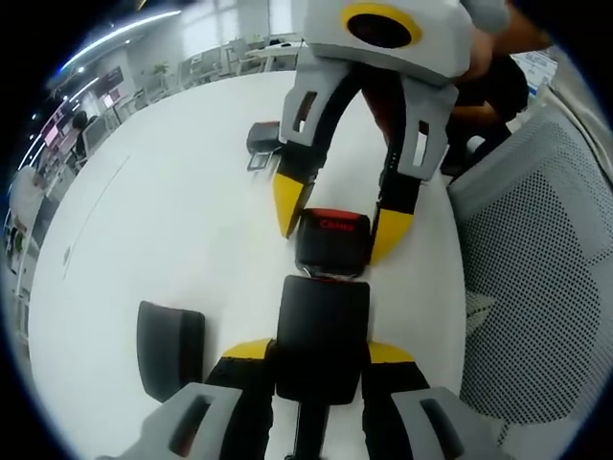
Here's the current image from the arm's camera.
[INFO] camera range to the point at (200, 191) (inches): 7.1
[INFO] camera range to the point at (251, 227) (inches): 6.3
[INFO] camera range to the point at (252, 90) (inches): 12.6
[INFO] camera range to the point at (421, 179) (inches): 4.2
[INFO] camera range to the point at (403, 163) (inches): 4.1
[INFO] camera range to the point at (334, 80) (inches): 3.6
